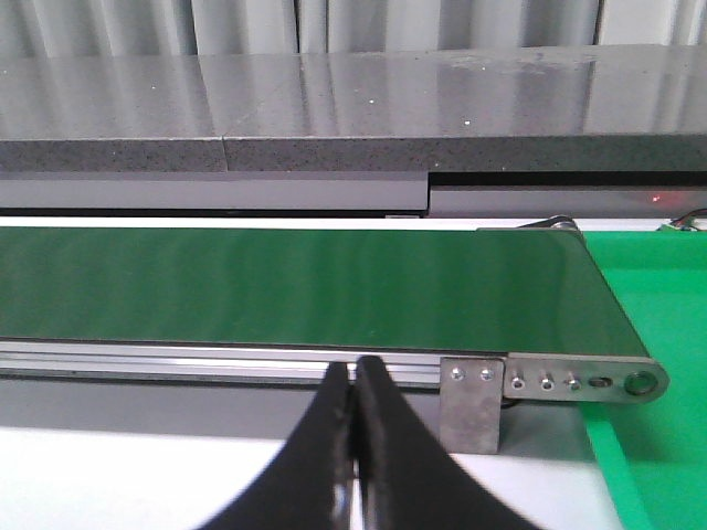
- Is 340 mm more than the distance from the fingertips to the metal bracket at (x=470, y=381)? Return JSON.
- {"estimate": true}
